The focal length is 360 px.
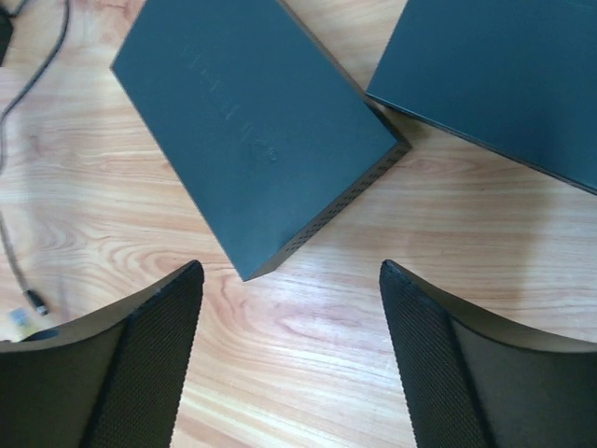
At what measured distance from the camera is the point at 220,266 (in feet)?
0.725

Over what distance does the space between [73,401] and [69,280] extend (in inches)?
11.56

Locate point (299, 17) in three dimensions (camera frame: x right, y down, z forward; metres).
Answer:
(0.003, -0.103, 0.180)

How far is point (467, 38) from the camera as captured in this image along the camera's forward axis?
0.396 feet

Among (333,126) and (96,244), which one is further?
(96,244)

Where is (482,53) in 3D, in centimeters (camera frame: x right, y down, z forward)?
(6.3, -5.6, 11.9)

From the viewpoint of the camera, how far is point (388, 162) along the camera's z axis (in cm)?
15.2

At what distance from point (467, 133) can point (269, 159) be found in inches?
3.26

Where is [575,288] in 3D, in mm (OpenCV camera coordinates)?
(104, 25, 132)

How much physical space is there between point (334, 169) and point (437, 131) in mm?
47

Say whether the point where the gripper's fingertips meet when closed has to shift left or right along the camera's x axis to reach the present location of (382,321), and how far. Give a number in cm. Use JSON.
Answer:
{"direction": "right", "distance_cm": 4.3}

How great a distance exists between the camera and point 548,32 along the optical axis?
0.109 m

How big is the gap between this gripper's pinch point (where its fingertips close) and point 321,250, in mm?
39

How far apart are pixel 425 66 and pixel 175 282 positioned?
115 mm

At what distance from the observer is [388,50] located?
13.5 cm

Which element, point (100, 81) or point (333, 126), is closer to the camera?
point (333, 126)

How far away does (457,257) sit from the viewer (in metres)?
0.152

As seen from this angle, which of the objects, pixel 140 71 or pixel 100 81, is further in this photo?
pixel 100 81

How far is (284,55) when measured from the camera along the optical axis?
0.157 metres

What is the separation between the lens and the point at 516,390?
61 mm

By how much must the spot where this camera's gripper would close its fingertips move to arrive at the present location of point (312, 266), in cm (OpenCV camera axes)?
(1.1, 0.3, 3.9)

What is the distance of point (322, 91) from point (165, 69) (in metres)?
0.098

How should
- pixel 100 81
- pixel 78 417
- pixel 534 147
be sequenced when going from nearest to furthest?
1. pixel 78 417
2. pixel 534 147
3. pixel 100 81

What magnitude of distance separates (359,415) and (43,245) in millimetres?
314

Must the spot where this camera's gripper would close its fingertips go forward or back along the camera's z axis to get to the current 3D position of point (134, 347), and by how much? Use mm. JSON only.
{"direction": "back", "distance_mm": 61}

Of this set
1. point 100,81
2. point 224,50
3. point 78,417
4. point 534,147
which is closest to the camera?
point 78,417

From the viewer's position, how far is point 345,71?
0.543ft
